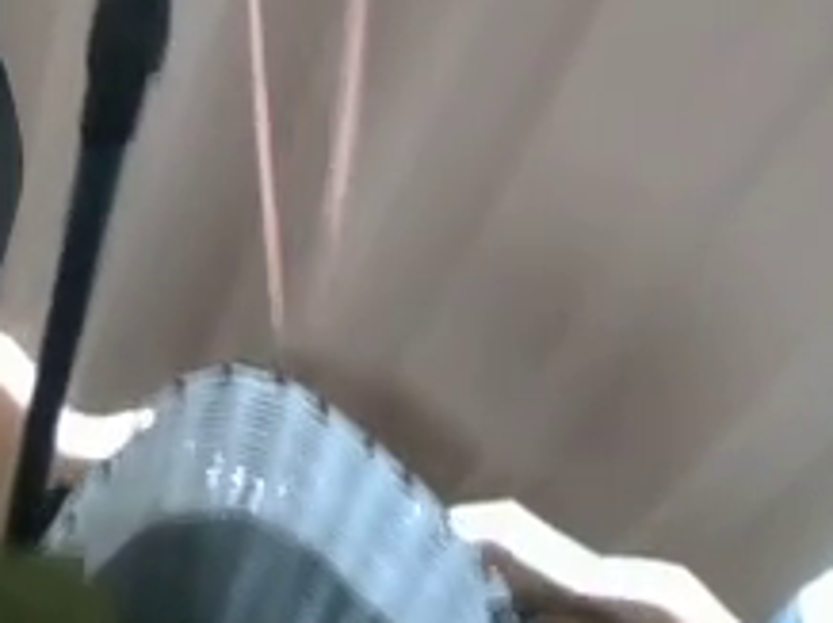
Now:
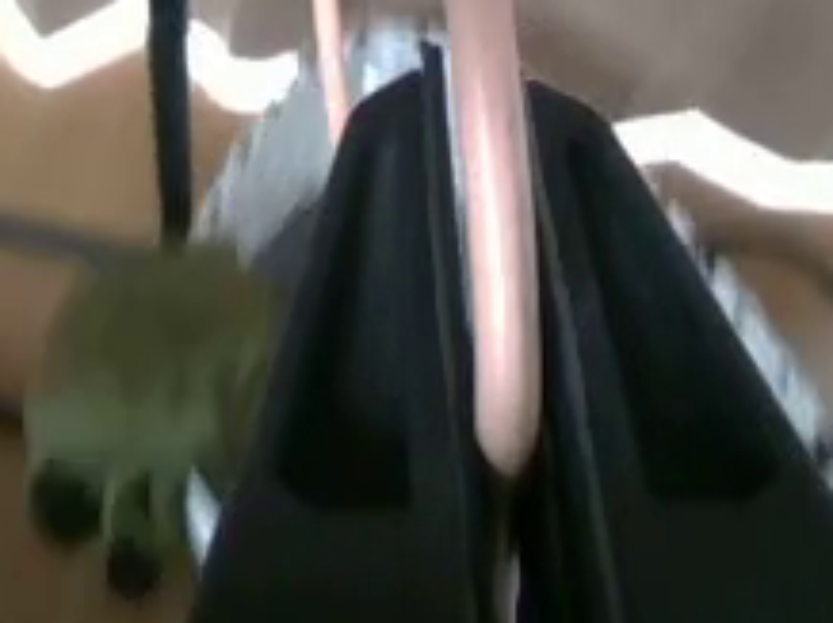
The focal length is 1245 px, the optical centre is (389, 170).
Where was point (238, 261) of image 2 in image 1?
[84, 574]
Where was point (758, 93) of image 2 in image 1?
[573, 488]
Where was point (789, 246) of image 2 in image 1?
[596, 620]
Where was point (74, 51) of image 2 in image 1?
out of view
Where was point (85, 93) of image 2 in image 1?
out of view
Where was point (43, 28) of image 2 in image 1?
out of view
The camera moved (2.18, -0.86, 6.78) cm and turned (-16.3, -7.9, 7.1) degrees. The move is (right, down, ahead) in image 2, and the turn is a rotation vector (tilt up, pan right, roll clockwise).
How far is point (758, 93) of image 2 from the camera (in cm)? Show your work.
Same point in image 1: (573, 488)
Lens distortion: small
Corrected for the turn = (573, 488) rotated by (16.3, 7.9, -7.1) degrees = (762, 96)
Shift in x = 762 − 758 = 4 px, too small to triangulate
Depth by eye ≈ 113.3 cm
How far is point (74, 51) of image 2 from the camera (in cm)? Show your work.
Same point in image 1: out of view, so can't triangulate
Depth by eye ≈ 115.8 cm
